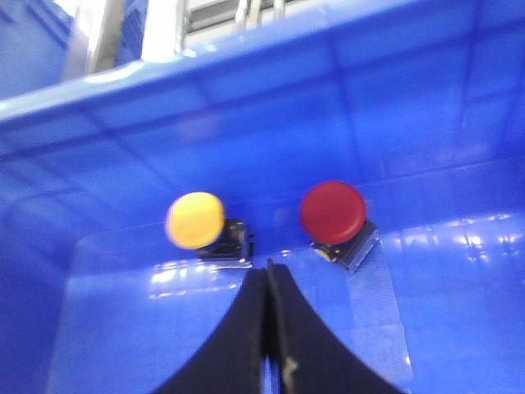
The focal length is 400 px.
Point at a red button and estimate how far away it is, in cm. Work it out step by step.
Position in the image: (332, 213)
Opposite edges: (300, 212), (365, 212)
Size in the image = 365 - 300 = 65 px
Real size ≈ 3.5 cm
Depth = focal length × real size / size in the image = 400 × 3.5 / 65 = 21.5 cm
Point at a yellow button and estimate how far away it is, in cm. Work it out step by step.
Position in the image: (195, 217)
Opposite edges: (166, 220), (224, 220)
Size in the image = 224 - 166 = 58 px
Real size ≈ 3.5 cm
Depth = focal length × real size / size in the image = 400 × 3.5 / 58 = 24.1 cm
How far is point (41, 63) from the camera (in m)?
0.46
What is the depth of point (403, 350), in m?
0.24
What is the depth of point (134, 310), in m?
0.31
